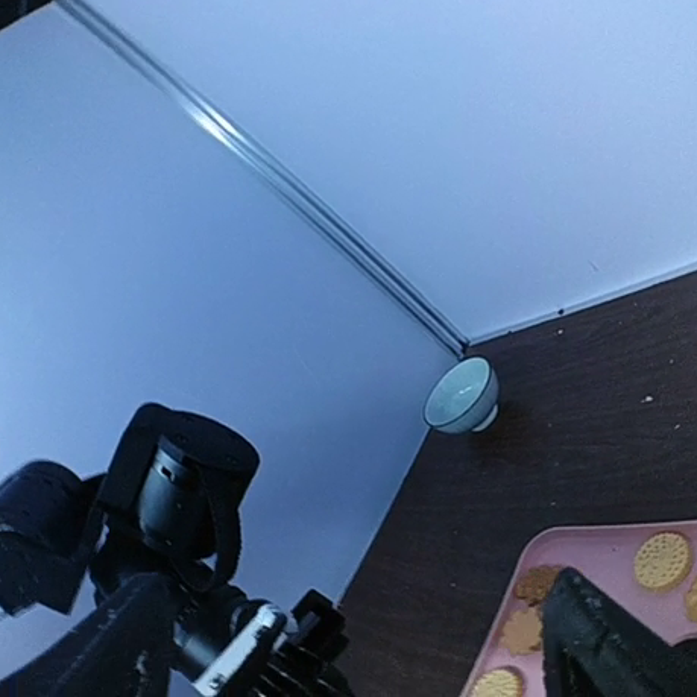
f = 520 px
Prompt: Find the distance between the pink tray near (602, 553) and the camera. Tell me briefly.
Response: The pink tray is at a depth of 374 millimetres.

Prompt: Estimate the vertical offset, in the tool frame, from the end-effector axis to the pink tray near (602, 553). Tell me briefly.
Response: It's 238 millimetres down in the gripper's frame.

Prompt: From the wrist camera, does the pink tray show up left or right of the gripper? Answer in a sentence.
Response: From the hand's current position, the pink tray is to the right.

